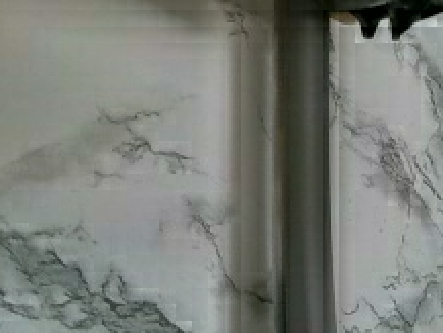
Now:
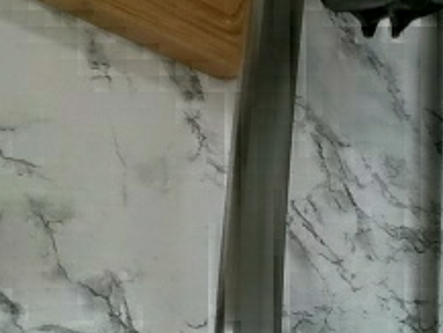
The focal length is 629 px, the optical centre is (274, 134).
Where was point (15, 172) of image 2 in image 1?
[167, 170]
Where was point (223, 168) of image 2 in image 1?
[357, 130]
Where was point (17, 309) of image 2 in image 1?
out of view
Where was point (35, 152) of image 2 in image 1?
[184, 140]
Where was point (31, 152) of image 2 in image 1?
[180, 140]
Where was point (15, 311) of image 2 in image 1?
out of view
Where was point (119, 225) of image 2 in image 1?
hidden
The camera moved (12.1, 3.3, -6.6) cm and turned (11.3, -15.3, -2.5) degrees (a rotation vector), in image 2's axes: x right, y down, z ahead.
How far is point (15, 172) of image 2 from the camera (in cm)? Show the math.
In image 1: (167, 170)
Lens distortion: small
Corrected for the turn = (167, 170) rotated by (-11.3, 15.3, 2.5) degrees = (332, 296)
Parallax in x = 332 − 15 = 317 px
Pixels from centre = 332 − 274 = 58 px
Depth = (focal length × move right − pixels from centre × move ahead) / parallax = (629 × 12.1 − 58 × (-6.6)) / 317 = (7610.9 − (-382.8)) / 317 = 7993.7 / 317 = 25.2 cm
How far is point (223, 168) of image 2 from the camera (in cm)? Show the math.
In image 1: (357, 130)
Lens distortion: small
Corrected for the turn = (357, 130) rotated by (-11.3, 15.3, 2.5) degrees = (540, 269)
Parallax in x = 540 − 223 = 317 px
Pixels from centre = 540 − 274 = 266 px
Depth = (focal length × move right − pixels from centre × move ahead) / parallax = (629 × 12.1 − 266 × (-6.6)) / 317 = (7610.9 − (-1755.6)) / 317 = 9366.5 / 317 = 29.5 cm
